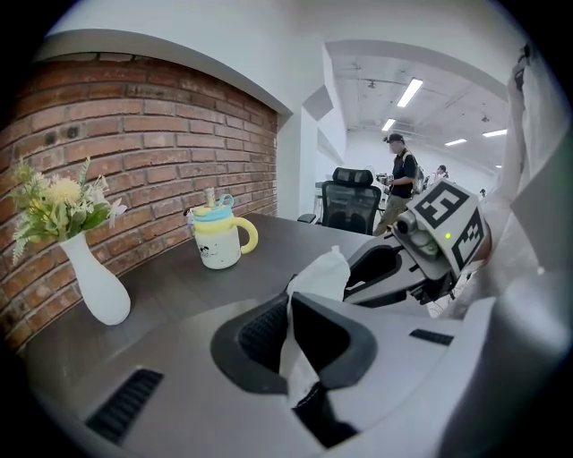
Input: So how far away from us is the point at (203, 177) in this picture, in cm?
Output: 50.3 cm
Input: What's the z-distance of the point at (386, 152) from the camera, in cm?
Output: 408.8 cm
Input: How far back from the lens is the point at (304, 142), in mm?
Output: 914 mm
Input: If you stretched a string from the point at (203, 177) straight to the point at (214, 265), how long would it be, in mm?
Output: 394 mm
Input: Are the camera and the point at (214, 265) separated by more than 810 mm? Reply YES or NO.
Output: NO
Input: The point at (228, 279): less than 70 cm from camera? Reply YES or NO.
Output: YES
